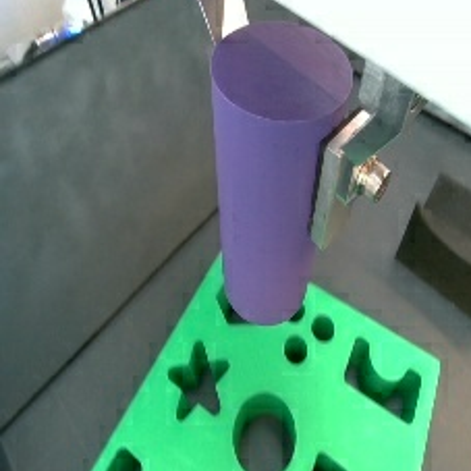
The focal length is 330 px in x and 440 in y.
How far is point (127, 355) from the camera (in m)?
0.36
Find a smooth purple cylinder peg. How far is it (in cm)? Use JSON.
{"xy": [274, 175], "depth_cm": 13.1}
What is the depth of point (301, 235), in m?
0.16
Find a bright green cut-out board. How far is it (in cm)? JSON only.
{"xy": [218, 424], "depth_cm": 27.4}
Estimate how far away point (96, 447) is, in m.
0.32
